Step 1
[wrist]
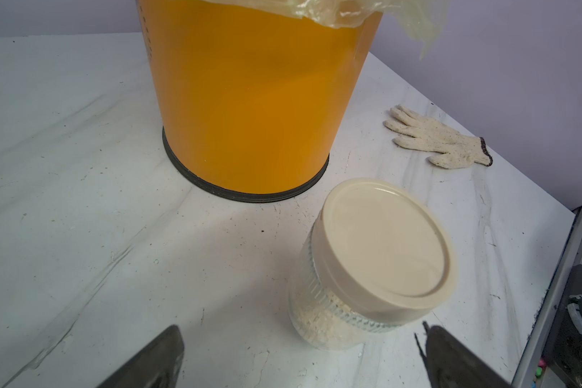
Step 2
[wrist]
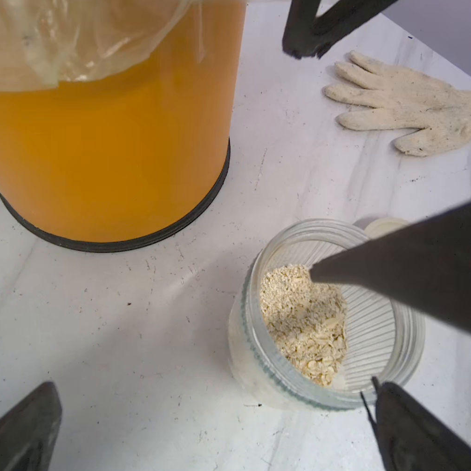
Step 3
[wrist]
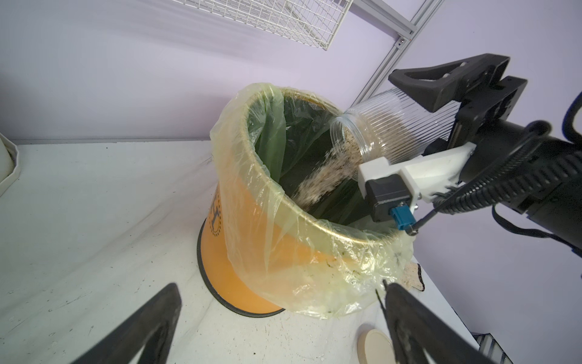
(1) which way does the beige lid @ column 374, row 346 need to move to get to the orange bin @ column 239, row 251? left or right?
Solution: Left.
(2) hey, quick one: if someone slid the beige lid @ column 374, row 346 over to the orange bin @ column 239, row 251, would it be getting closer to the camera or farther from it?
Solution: Closer.
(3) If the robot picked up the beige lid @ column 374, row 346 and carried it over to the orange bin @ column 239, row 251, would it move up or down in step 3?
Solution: Up.
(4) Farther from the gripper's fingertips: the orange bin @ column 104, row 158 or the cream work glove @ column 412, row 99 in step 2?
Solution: The cream work glove.
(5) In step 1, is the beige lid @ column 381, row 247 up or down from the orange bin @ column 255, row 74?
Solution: Down.
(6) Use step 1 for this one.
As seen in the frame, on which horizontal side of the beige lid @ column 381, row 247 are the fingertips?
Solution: Left.
